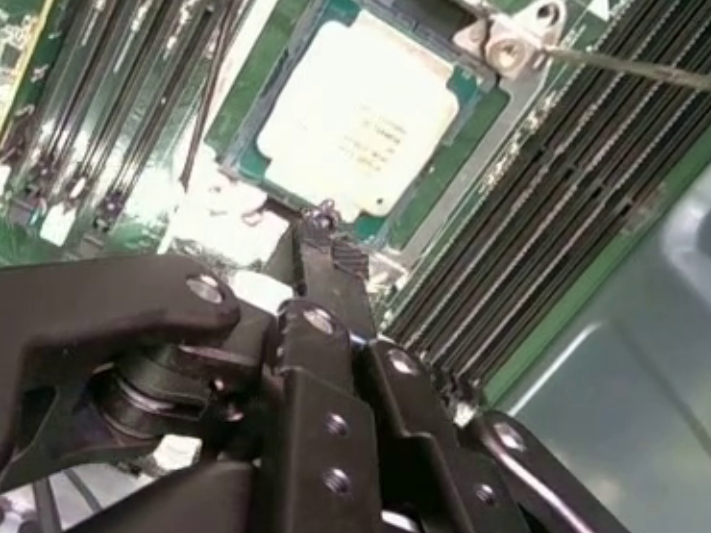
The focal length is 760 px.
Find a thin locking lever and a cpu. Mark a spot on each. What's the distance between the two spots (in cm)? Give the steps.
Thin locking lever: pixel (644, 70), depth ≈ 15.2 cm
Cpu: pixel (360, 122), depth ≈ 19.9 cm
Offset in the image plane ≈ 5.1 cm
Depth offset = 19.9 - 15.2 = 4.7 cm
Total distance = sqrt(offset in the image plane^2 + depth offset^2) = sqrt(5.1^2 + 4.7^2) = 6.9 cm
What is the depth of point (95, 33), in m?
0.194
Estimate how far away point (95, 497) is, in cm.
28.7
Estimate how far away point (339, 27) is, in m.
0.189
